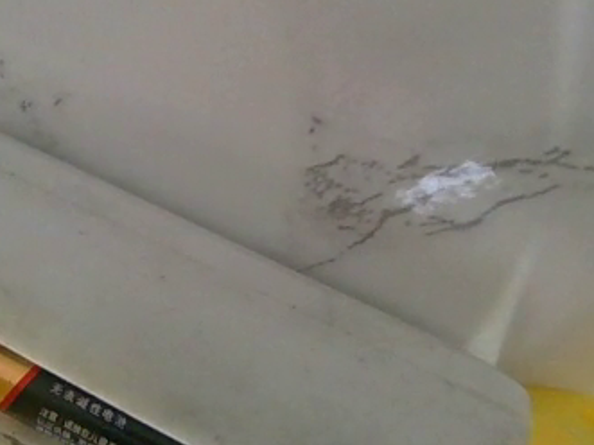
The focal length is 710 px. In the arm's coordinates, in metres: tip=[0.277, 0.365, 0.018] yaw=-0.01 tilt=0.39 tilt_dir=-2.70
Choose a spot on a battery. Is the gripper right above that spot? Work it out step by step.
Battery: pixel (9, 383)
Going straight down, the gripper lands at: (242, 414)
Error right in the image ≈ -0.027 m
Error up in the image ≈ 0.009 m
Image right, in the arm's axes = (cos(yaw), sin(yaw)) = (cos(-0.01), sin(-0.01)) = (1.000, -0.010)
Image up, in the arm's axes = (-sin(yaw), cos(yaw)) = (0.010, 1.000)
Move = error right × image right + error up × image up = -0.027 × (1.000, -0.010) + 0.009 × (0.010, 1.000) = (-0.027, 0.009) m
Goal = tip + move = (0.277, 0.365) + (-0.027, 0.009) = (0.250, 0.374) m
Length of the move = √((-0.027)² + 0.009²) = 0.028 m
Lined up (within 0.02 m)? 0.028 ≥ 0.02, so no
